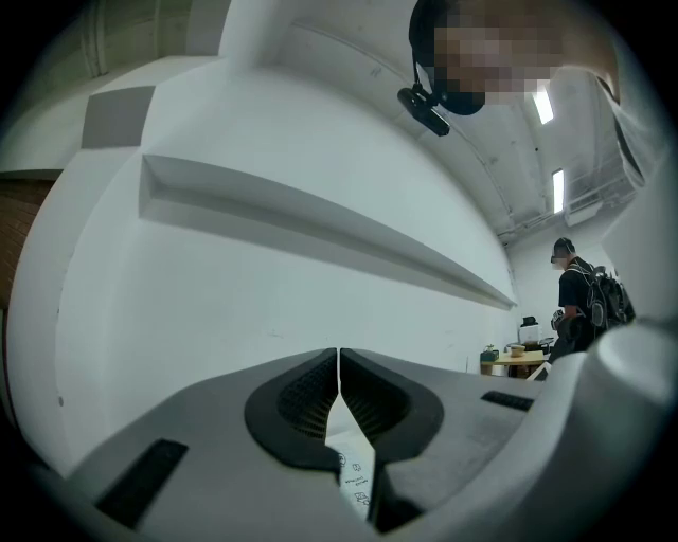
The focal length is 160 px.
point (396, 278) range from camera (centimetres)	77
farther item, point (381, 176) vs point (474, 338)	point (474, 338)
measured depth of point (460, 176) (centimetres)	176
point (335, 236) camera distance (centimetres)	66
3D dist point (474, 338) to point (396, 278) (centimetres)	114
nearest to cam (point (323, 273)|point (418, 339))	point (323, 273)
range point (381, 176) to point (418, 339) (centimetres)	85
true distance point (460, 176) to point (335, 236) (centimetres)	242
